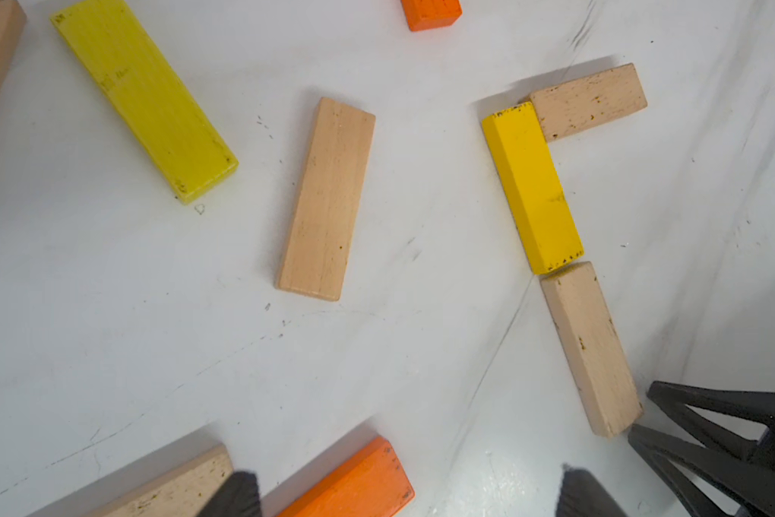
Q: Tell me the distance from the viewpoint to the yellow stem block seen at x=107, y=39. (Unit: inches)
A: It's 8.5 inches away.
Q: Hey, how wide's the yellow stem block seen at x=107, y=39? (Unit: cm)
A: The yellow stem block seen at x=107, y=39: about 2.8 centimeters.
